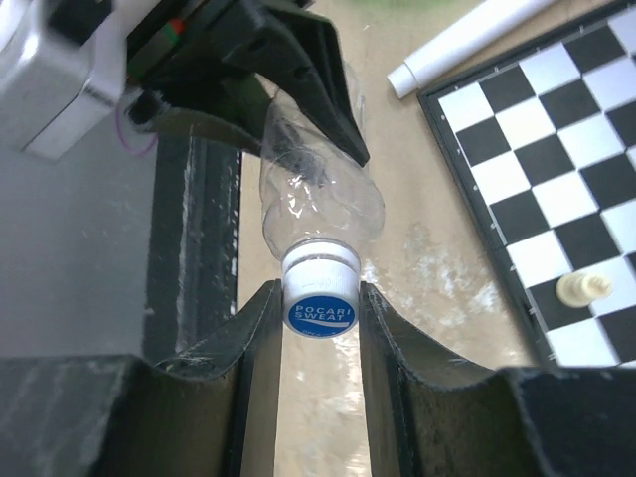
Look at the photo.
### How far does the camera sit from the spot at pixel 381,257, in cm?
36.2 centimetres

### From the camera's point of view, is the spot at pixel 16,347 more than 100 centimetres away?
no

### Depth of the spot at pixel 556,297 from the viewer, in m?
0.293 metres

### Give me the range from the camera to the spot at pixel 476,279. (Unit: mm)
333 millimetres

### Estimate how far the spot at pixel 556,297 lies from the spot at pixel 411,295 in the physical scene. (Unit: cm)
11.3 centimetres

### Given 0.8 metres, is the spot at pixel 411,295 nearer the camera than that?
yes

